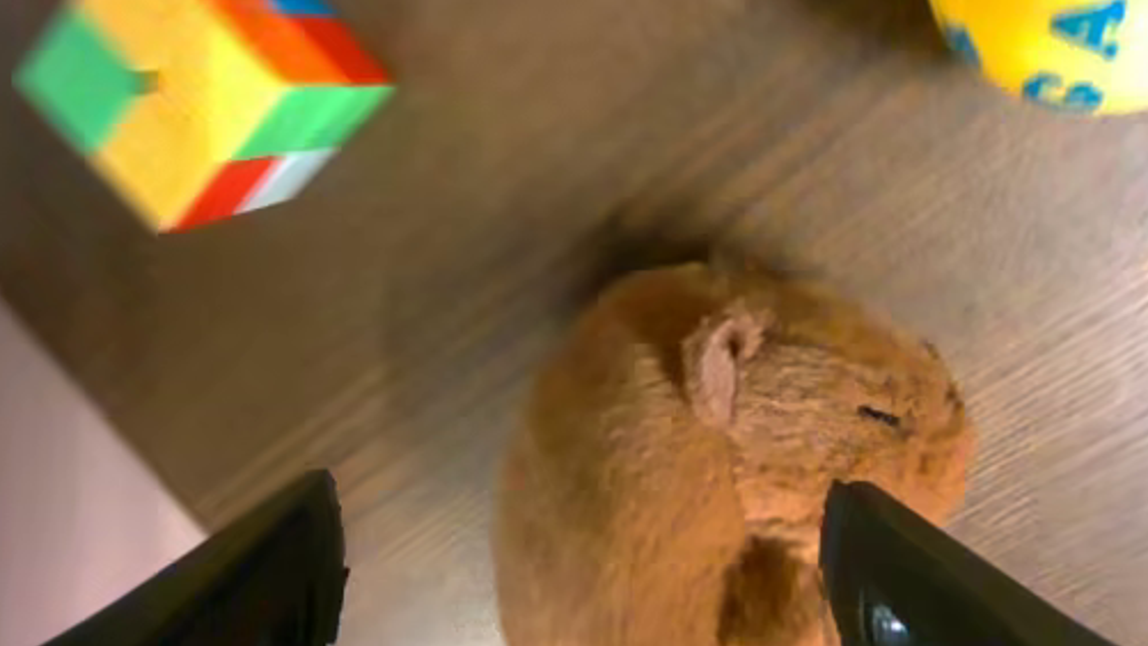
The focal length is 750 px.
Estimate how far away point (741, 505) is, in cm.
13.9
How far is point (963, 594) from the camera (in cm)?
6.3
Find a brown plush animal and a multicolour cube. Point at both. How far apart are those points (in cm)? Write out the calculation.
Brown plush animal: pixel (727, 392), depth ≈ 13.7 cm
Multicolour cube: pixel (198, 74), depth ≈ 16.3 cm
Offset across the image ≈ 12.9 cm
Depth offset = 16.3 − 13.7 = 2.6 cm
Total distance = √(offset across the image² + depth offset²) = √(12.9² + 2.6²) = 13.2 cm
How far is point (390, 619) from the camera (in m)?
0.249
